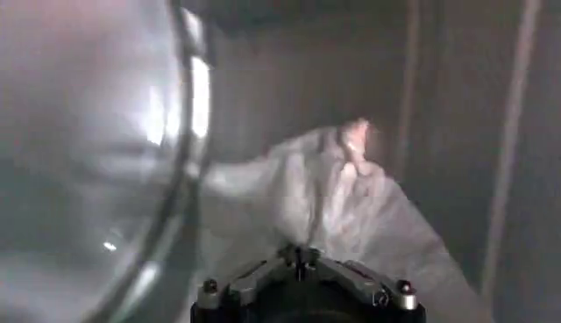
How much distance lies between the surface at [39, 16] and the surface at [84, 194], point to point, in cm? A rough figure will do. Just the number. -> 16
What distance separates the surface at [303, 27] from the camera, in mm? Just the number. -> 276
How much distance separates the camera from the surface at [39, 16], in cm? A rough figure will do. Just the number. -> 24
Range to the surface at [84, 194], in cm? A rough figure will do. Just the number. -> 28
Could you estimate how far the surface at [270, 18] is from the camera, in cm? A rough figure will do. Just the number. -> 28
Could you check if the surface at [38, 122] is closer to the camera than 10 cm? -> Nope
